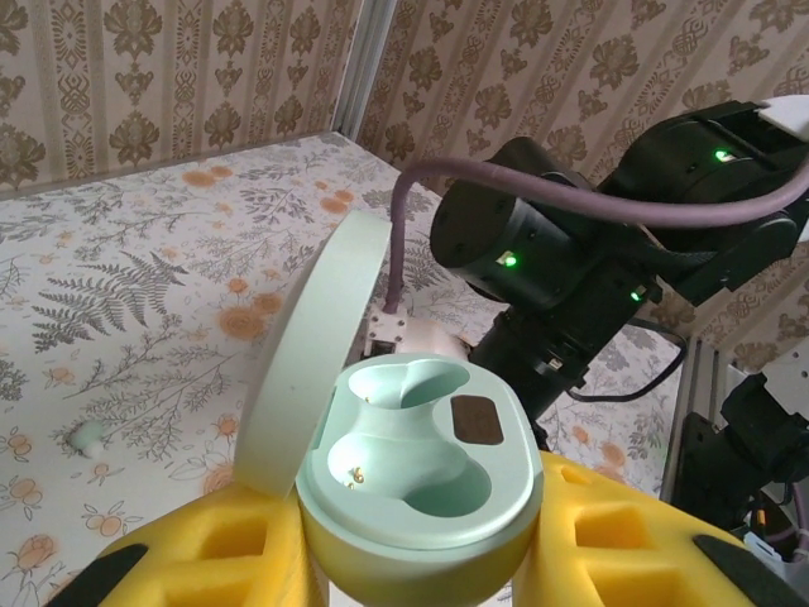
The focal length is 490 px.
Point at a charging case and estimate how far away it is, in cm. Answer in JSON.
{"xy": [408, 454], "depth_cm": 8.2}
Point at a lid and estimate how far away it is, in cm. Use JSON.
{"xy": [312, 331], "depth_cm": 6.4}
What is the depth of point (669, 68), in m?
0.670
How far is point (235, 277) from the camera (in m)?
0.532
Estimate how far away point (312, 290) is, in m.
0.066
